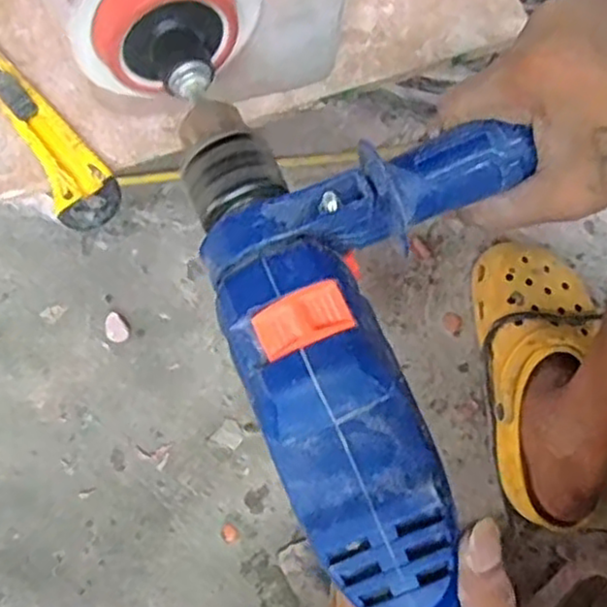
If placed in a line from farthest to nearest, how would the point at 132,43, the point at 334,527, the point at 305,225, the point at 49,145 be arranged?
the point at 49,145 → the point at 132,43 → the point at 305,225 → the point at 334,527

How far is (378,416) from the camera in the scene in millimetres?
262

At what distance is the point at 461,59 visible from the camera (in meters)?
0.464

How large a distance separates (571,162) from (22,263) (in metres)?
0.566

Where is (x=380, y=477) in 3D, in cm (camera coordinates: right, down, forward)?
(2.8, 6.4, 25.4)

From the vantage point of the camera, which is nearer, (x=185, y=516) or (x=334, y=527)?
(x=334, y=527)

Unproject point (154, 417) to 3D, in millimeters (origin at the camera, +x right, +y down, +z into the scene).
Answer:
(-142, 109, 657)

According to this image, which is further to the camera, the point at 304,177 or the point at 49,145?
the point at 304,177

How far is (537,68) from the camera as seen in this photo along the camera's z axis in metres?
0.267

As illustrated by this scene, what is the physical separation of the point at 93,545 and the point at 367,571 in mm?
457

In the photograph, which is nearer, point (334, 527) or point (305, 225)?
point (334, 527)

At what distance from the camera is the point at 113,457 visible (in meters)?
0.644

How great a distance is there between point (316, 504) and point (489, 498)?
17.37 inches

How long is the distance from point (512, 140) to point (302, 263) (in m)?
0.101

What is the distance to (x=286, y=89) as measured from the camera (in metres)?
0.448

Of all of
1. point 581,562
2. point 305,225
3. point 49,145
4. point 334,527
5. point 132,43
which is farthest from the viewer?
point 581,562

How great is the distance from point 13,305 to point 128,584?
0.291 metres

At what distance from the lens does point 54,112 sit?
424 mm

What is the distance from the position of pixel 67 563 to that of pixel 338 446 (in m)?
0.467

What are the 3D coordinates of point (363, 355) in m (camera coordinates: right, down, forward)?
(0.022, 0.020, 0.262)

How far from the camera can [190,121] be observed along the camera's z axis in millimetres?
321

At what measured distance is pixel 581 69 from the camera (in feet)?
0.860

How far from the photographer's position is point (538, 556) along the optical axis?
0.645m
